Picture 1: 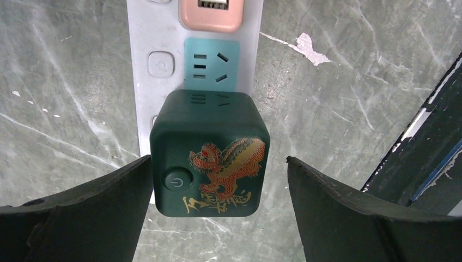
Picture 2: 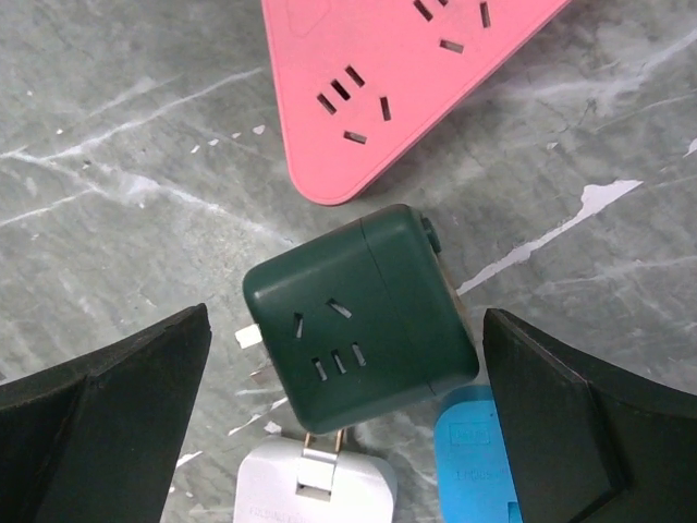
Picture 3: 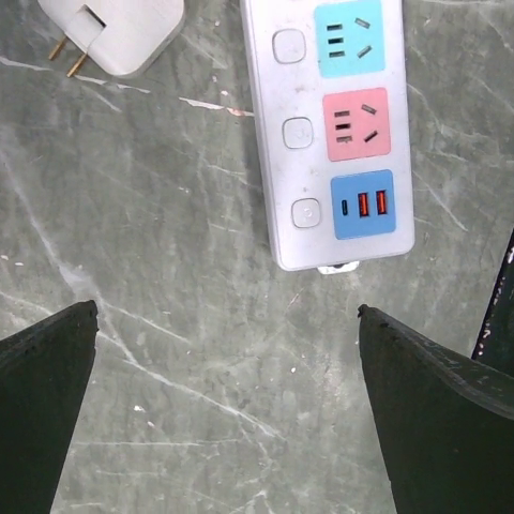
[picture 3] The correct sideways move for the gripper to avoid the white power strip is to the left.
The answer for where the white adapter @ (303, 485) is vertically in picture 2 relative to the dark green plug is down.
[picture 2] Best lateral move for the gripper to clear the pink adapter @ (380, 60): left.
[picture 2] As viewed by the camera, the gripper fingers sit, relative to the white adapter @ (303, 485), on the right.
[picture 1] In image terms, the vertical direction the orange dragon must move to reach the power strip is up.
